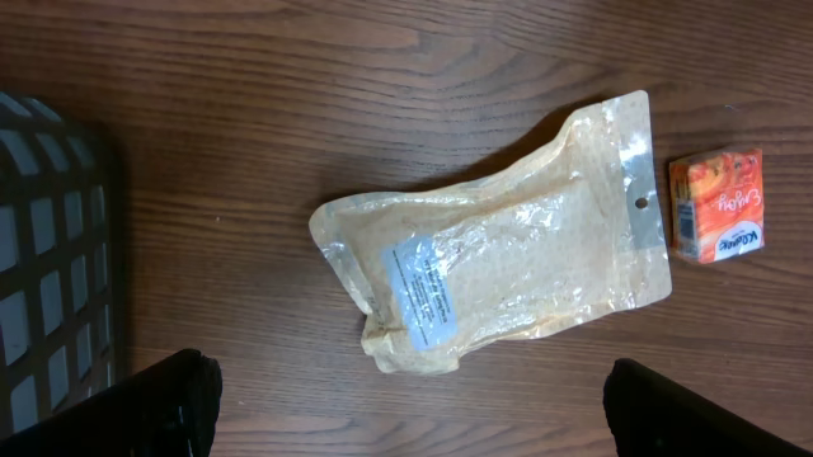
the small orange packet distance along gripper axis	19.7 cm.
